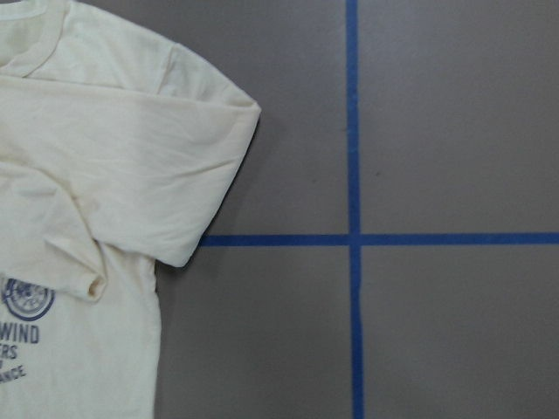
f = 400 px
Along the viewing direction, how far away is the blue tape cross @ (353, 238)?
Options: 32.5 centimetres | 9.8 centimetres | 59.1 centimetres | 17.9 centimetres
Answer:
32.5 centimetres
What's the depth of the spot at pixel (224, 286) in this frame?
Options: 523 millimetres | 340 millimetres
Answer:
340 millimetres
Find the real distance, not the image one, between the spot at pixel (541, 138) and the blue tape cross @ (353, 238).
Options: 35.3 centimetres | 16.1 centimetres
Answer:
16.1 centimetres
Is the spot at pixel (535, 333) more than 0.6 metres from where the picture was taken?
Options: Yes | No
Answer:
No
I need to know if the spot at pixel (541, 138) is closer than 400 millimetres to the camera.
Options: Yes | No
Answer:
Yes
